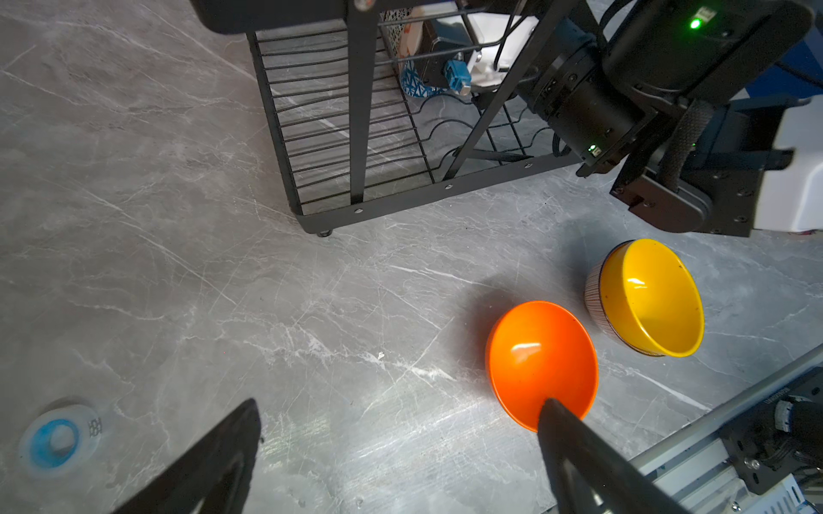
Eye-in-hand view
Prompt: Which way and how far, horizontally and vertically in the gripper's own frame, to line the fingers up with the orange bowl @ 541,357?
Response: Right 14.9cm, then down 14.7cm

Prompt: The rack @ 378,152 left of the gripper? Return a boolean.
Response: True

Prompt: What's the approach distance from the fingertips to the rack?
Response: Approximately 29.9cm

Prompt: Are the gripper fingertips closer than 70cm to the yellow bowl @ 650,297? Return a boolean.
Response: True

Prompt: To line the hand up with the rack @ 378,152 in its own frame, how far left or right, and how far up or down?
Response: Left 2.9cm, then up 3.1cm

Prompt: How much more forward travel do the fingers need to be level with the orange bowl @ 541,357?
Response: Approximately 16.6cm

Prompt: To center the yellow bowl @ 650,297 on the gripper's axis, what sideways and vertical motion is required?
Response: Right 28.1cm, then down 10.2cm

